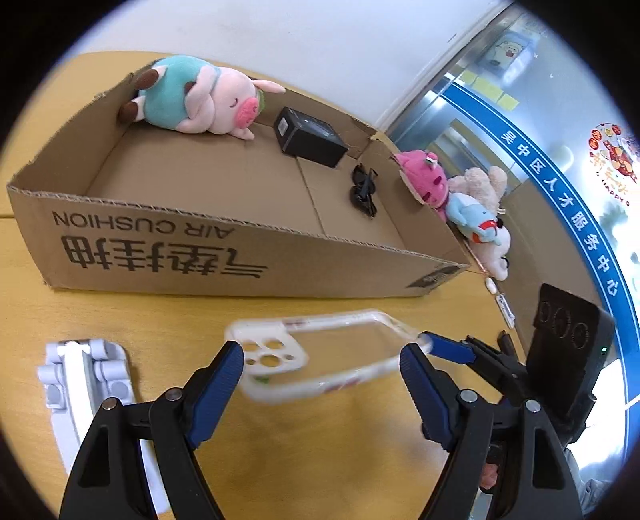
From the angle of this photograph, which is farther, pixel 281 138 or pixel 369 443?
pixel 281 138

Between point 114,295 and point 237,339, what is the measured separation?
0.097 meters

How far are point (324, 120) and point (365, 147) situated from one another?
115 mm

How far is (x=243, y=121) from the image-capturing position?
0.252 m

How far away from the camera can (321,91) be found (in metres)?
0.755

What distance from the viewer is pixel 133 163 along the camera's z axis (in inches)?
6.85

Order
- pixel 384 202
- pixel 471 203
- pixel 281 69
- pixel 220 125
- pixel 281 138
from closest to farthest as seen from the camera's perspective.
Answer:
pixel 220 125 → pixel 281 138 → pixel 384 202 → pixel 471 203 → pixel 281 69

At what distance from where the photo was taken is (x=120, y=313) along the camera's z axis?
0.403 ft

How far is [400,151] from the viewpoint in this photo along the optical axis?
39.82 inches

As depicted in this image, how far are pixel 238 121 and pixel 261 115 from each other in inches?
5.18

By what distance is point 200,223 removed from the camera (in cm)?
10.0

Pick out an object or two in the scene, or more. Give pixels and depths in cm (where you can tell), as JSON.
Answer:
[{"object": "black box", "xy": [308, 136], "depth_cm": 31.6}, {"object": "open cardboard box", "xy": [168, 244], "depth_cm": 10.4}, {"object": "pig plush", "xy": [200, 100], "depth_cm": 19.7}, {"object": "white folding phone stand", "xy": [84, 380]}, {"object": "pink plush", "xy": [424, 180], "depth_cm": 50.4}, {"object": "clear phone case", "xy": [320, 356]}]

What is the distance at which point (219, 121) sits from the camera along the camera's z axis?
0.237 meters

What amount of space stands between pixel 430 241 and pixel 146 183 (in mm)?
373

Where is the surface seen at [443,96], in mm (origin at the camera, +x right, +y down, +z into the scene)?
(546, -813, 783)

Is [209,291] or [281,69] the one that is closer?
[209,291]

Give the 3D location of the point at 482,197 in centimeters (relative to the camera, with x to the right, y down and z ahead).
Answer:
(47.2, -23.5, 58.1)

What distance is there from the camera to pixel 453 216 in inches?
21.80
